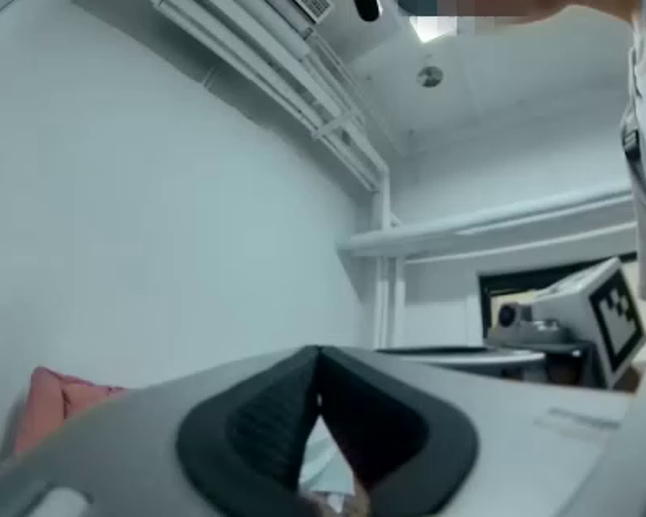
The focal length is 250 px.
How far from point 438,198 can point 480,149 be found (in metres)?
0.68

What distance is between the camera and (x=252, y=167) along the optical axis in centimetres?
170.5

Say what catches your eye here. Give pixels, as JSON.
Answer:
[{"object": "pink chair", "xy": [49, 402]}]

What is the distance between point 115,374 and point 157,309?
0.40 metres

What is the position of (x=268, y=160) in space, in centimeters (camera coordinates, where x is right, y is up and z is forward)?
(-43.4, 78.1, 183.2)

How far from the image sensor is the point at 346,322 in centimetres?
246.1

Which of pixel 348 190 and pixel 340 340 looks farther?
pixel 348 190

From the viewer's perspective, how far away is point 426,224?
1.86m

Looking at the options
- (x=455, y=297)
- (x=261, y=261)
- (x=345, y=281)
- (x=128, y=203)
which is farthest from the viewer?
(x=345, y=281)

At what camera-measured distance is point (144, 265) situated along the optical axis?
1.10m

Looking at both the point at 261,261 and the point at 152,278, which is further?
the point at 261,261

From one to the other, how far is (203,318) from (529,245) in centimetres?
258.5

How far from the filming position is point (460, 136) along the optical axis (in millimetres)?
2242

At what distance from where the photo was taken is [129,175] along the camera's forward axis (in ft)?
3.44

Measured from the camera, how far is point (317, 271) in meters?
2.18

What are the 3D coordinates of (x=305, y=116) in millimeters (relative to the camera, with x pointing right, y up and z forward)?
(-128, 1130, 1761)

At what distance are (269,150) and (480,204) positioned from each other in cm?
190.6

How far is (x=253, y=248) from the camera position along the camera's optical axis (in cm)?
166.7
